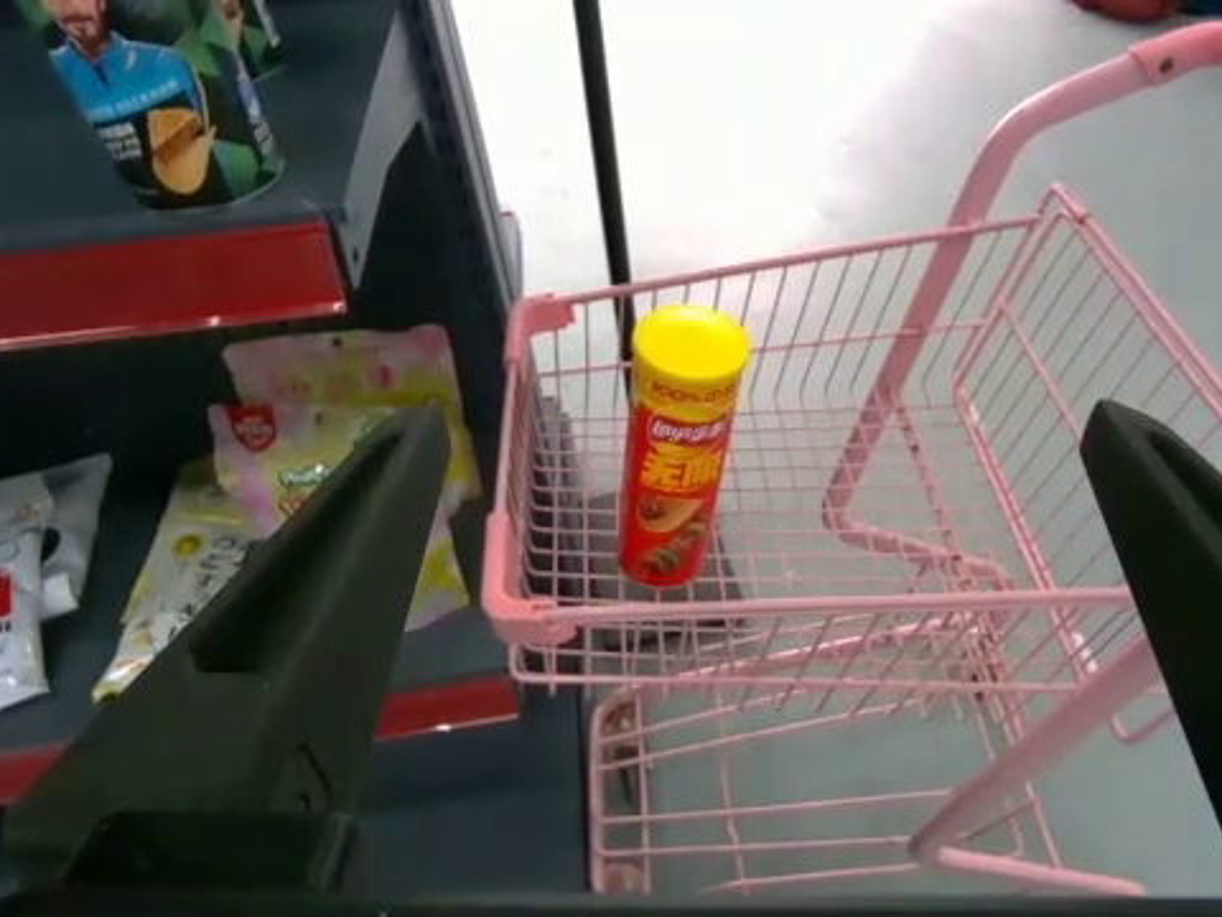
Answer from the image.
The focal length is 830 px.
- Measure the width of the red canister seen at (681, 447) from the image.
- 6.3 cm
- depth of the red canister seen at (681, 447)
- 50.8 cm
